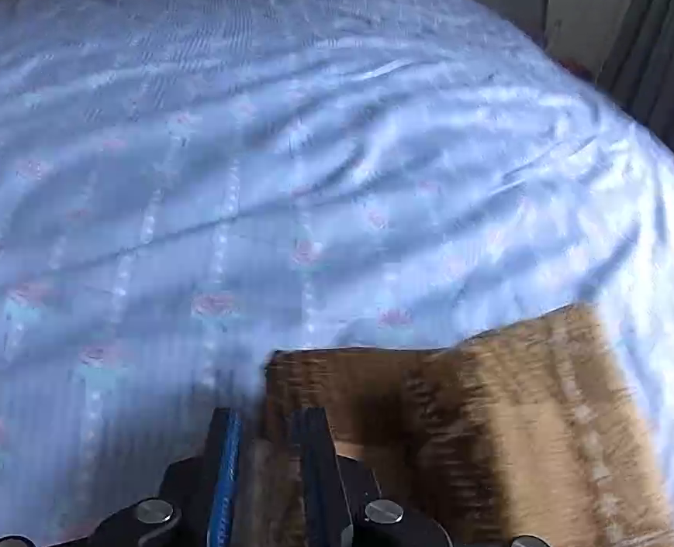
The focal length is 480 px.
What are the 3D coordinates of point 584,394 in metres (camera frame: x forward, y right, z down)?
(0.178, 0.106, 0.049)

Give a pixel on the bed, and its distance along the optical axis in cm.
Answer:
(121, 161), 32.5 cm

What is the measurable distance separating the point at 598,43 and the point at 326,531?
8.813ft

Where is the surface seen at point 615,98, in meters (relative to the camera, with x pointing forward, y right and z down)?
(1.997, 1.430, -0.888)

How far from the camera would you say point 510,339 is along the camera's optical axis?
0.614ft

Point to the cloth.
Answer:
[501, 440]

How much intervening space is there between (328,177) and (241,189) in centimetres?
7.4

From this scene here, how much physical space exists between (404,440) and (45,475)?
0.490 ft

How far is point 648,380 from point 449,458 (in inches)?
10.50

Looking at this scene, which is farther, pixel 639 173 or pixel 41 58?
pixel 639 173

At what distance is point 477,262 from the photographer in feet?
1.121

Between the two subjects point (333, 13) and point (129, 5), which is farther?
point (333, 13)

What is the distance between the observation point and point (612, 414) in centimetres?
17.6

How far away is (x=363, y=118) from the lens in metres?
0.474

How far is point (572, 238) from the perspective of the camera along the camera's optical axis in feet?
1.360

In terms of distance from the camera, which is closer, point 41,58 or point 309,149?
point 309,149

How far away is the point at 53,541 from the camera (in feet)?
0.471

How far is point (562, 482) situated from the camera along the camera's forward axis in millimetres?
148

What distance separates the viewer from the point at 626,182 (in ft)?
2.077
